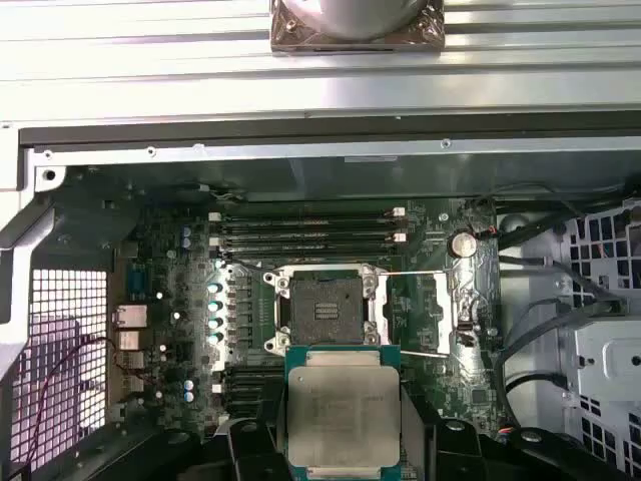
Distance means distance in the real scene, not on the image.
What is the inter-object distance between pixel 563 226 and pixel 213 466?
0.341m

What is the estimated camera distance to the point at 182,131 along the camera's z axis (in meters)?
0.186

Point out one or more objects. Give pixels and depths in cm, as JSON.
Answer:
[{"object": "cpu", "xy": [342, 411], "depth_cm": 15.2}, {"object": "cover", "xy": [444, 313], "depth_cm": 31.9}]

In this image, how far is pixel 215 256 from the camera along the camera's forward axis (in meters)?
0.313

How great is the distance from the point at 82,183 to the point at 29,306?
0.071 m

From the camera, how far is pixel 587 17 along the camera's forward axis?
0.366 m

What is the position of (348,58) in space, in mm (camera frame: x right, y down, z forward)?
(28, -173, 368)

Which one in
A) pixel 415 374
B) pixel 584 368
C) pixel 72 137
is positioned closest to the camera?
pixel 72 137

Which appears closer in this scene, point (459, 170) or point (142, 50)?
point (459, 170)

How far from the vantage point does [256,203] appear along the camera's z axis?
1.095ft

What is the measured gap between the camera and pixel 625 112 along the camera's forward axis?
0.597 feet

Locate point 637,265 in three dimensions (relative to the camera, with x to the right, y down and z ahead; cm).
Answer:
(21.1, 1.3, 25.9)

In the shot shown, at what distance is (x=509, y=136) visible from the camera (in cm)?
18.3

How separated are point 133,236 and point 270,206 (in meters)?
0.113

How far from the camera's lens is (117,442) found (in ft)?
0.934

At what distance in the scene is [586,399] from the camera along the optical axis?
31.3cm

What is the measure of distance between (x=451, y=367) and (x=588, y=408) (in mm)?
111

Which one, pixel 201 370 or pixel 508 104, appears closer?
pixel 201 370
